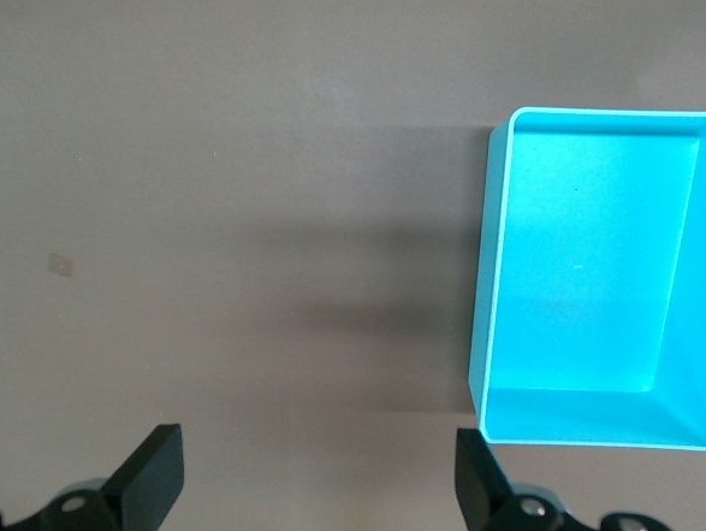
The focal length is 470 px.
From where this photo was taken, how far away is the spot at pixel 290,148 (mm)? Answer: approx. 500 mm
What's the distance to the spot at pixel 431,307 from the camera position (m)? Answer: approx. 0.534 m
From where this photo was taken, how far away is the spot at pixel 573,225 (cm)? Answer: approx. 50.7 cm
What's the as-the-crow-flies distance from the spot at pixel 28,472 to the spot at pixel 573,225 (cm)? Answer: approx. 74.1 cm
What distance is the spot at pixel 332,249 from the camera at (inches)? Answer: approx. 20.6 in
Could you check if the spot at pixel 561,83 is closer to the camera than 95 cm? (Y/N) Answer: Y
